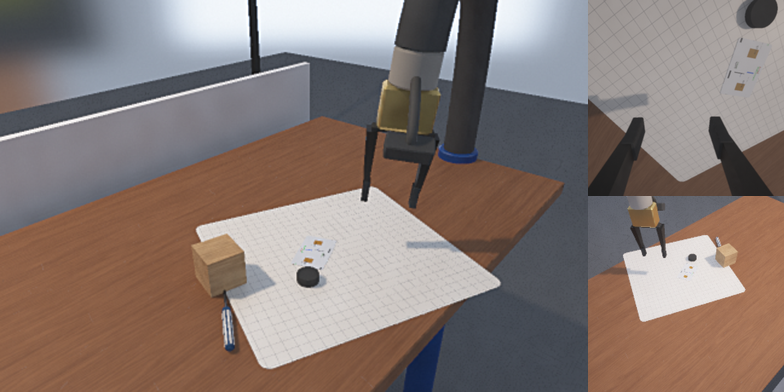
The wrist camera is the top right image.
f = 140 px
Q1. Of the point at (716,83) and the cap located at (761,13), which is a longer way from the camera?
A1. point at (716,83)

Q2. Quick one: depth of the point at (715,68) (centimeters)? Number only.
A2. 21.7

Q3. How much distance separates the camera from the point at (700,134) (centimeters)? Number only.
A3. 26.9

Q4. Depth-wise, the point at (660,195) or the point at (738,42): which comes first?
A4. point at (738,42)

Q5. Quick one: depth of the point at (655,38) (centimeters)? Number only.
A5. 18.6

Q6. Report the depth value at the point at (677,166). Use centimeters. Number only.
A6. 29.7

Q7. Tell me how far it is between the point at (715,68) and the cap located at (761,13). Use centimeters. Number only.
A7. 8.5

